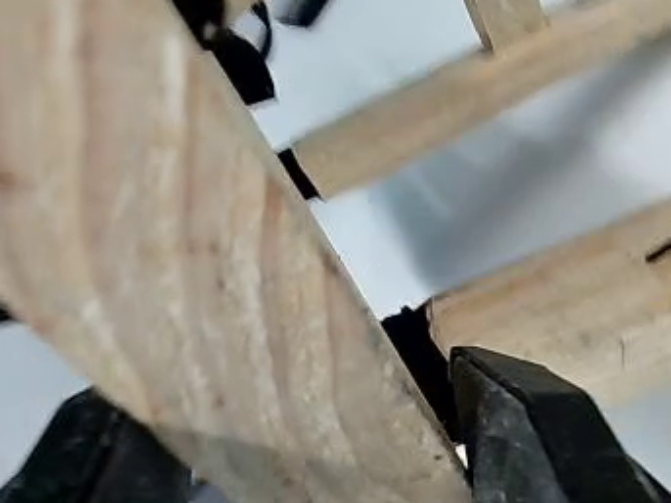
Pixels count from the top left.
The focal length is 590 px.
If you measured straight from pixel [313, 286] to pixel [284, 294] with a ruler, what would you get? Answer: 0.4 cm
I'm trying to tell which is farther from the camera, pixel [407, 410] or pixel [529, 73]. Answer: Pixel [529, 73]
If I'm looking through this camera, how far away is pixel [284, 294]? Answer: 6.8 cm
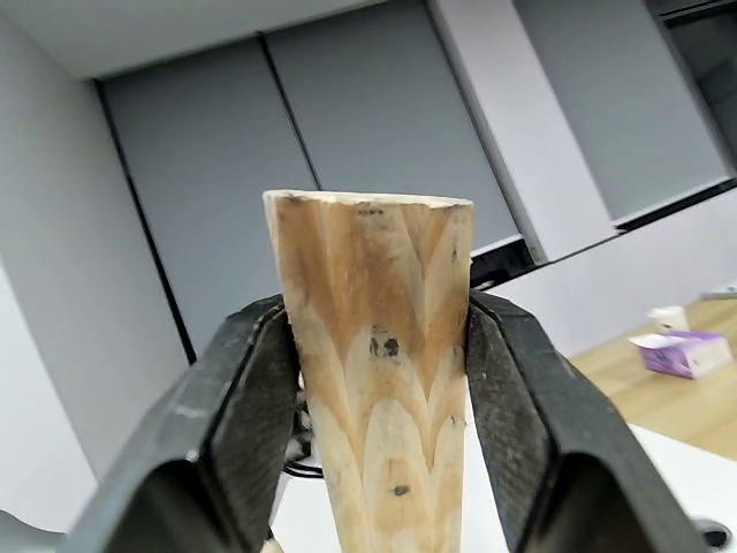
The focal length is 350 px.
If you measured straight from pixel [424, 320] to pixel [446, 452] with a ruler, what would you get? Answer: 4.0 cm
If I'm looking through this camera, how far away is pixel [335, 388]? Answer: 8.4 cm
